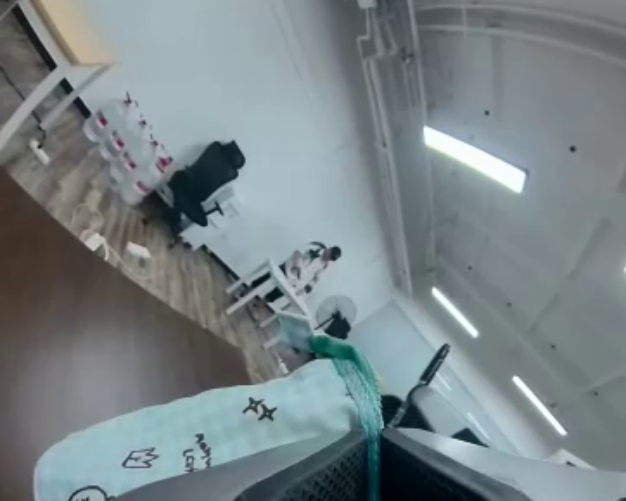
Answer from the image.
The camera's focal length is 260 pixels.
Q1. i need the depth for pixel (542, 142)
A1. Roughly 2027 millimeters.

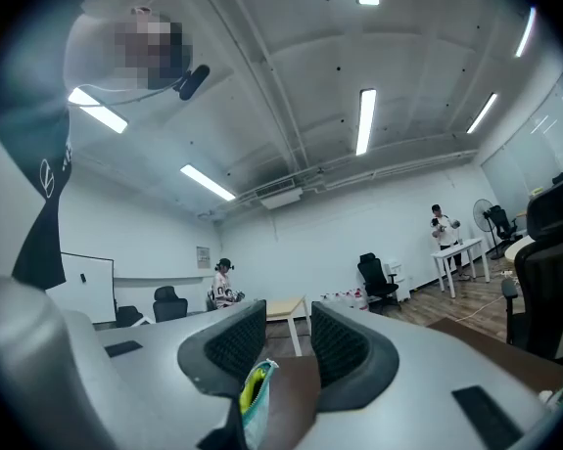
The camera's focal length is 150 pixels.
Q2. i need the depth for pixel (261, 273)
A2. Roughly 3673 millimeters.

